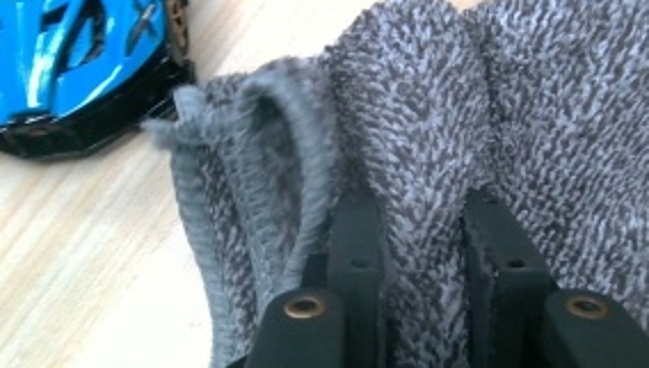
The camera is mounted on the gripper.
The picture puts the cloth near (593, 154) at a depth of one hundred one millimetres.
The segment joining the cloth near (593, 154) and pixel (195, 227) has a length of eighty-four millimetres.
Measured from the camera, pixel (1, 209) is one hundred twenty-seven millimetres away.
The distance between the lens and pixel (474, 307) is eighty-one millimetres.
